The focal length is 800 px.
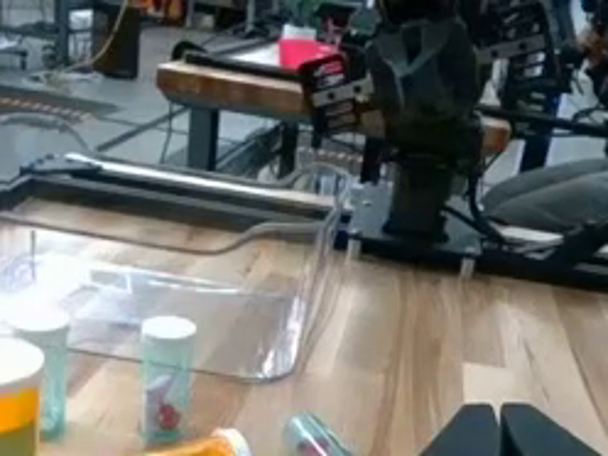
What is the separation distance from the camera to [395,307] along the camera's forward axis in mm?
636

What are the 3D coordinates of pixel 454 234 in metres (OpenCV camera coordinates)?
(0.146, 0.006, 0.755)

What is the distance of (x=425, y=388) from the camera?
507 mm

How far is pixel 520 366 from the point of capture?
553mm

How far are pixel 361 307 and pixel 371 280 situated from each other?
6.2 centimetres

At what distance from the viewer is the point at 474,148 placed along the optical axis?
2.361 feet

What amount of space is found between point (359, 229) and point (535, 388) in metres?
0.275

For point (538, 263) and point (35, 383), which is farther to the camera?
point (538, 263)

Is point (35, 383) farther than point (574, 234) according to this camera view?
No

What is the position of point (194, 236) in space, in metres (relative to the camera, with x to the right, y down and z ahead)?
(-0.095, 0.009, 0.747)

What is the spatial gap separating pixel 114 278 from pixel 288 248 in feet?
0.644

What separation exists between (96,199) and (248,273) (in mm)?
196

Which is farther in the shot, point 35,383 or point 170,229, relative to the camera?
point 170,229

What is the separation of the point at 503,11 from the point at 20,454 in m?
0.464

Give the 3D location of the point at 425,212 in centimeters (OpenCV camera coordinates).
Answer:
(11.5, -1.5, 74.3)

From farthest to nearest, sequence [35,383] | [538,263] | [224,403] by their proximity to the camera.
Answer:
[538,263] → [224,403] → [35,383]

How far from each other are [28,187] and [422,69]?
386mm

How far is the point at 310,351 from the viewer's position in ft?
1.781

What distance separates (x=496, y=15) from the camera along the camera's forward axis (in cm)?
61.9

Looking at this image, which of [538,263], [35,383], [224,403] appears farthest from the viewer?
[538,263]

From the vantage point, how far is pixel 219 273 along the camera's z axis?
66.4 centimetres

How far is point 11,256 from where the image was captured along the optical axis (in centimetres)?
53.1

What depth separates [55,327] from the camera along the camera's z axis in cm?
40.9
